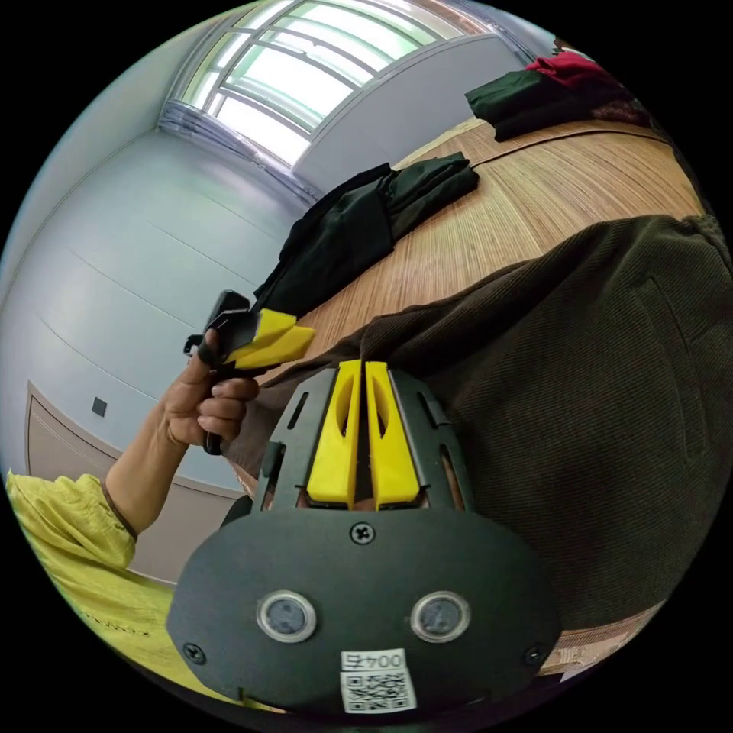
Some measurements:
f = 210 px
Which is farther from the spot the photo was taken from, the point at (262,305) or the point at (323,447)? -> The point at (262,305).
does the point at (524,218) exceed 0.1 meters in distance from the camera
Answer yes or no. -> Yes.
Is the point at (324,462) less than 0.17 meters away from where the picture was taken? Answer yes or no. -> Yes.
